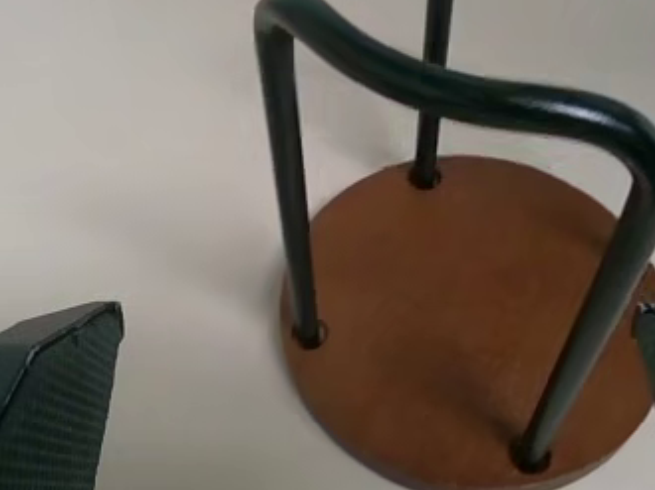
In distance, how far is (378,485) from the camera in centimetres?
19.5

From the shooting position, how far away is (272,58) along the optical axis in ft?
0.40

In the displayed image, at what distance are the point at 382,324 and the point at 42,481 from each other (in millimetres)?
141

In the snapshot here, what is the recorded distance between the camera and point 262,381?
0.21 meters

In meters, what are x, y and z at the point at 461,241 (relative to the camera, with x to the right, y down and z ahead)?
(0.038, -0.001, 0.224)

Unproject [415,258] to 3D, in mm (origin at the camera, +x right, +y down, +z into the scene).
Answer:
(25, 4, 221)

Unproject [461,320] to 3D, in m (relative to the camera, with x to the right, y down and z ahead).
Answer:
(0.035, 0.020, 0.209)

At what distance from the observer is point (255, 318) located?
222mm

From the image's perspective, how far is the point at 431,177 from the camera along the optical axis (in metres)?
0.23

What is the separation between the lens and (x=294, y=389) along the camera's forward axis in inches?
8.24

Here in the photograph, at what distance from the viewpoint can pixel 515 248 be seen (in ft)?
0.73

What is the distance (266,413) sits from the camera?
0.673ft

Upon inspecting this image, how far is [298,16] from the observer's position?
108 mm

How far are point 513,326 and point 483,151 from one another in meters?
0.07
